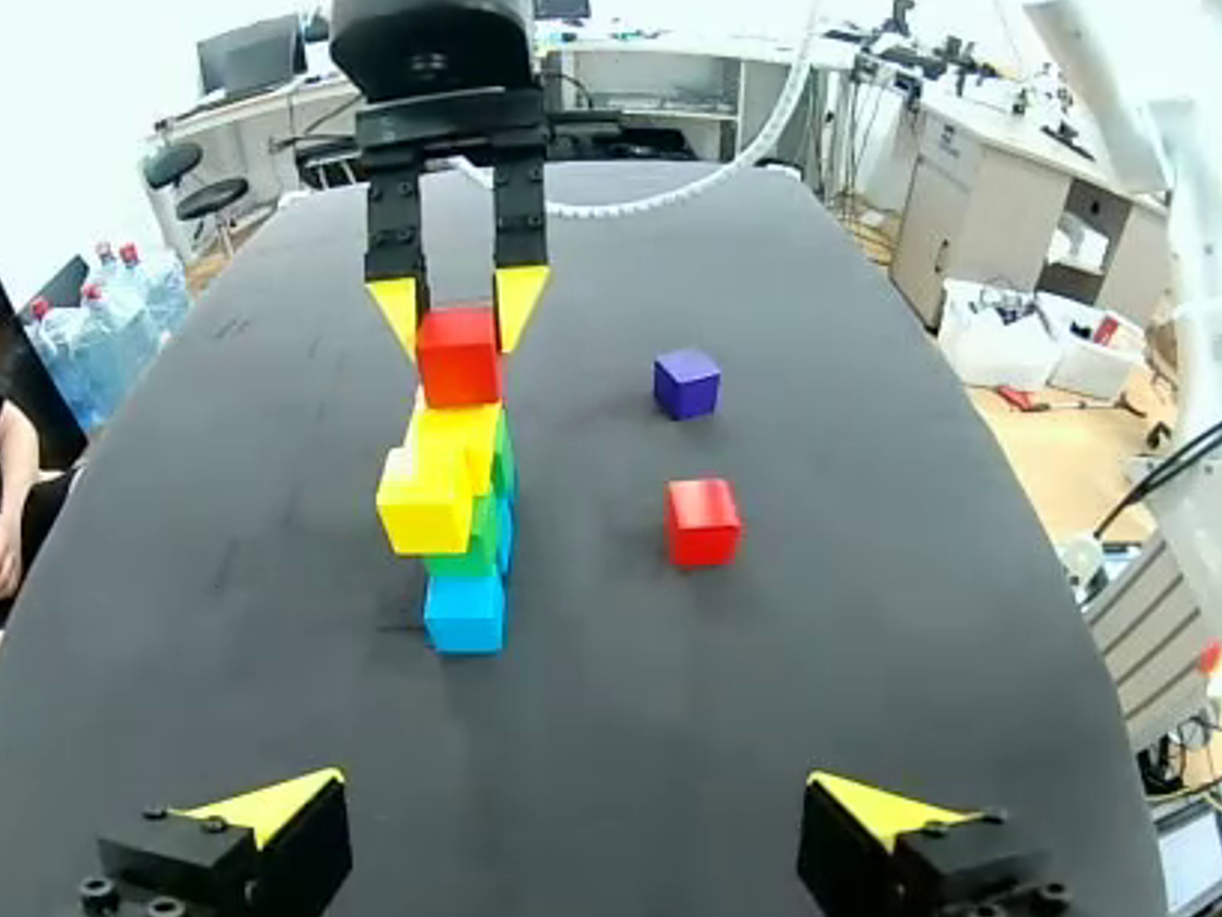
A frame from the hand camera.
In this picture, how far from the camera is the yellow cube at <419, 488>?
23.0 cm
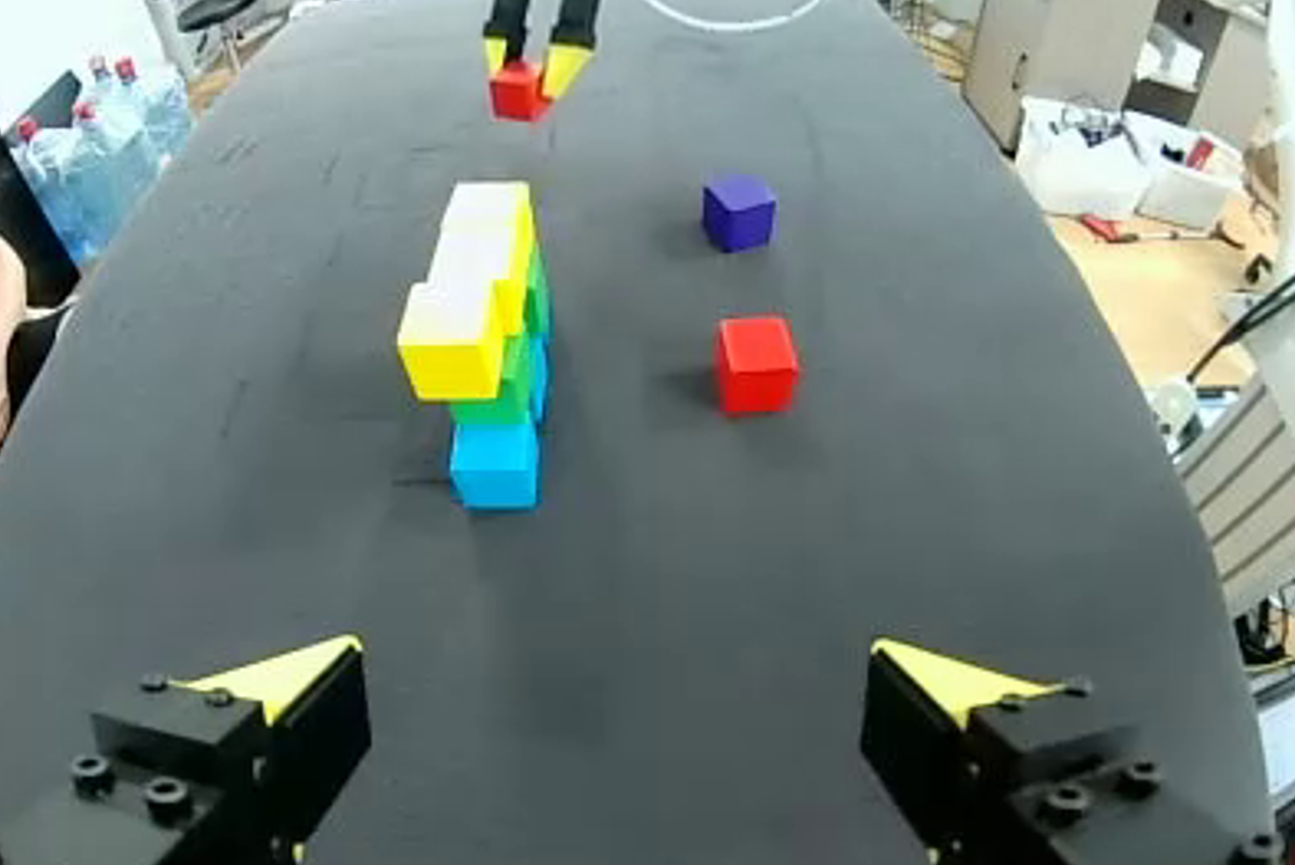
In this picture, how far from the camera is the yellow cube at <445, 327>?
23.0 cm
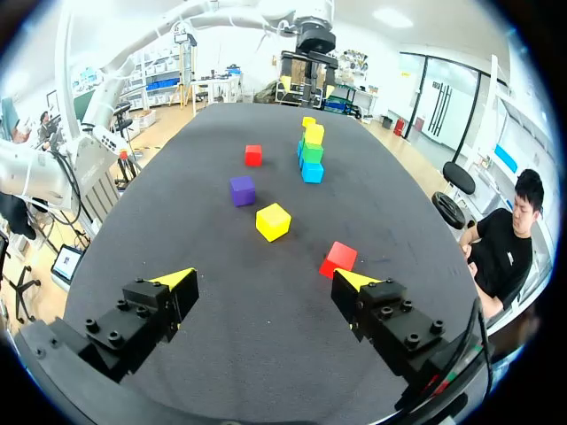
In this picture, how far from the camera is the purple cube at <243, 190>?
25.3 cm
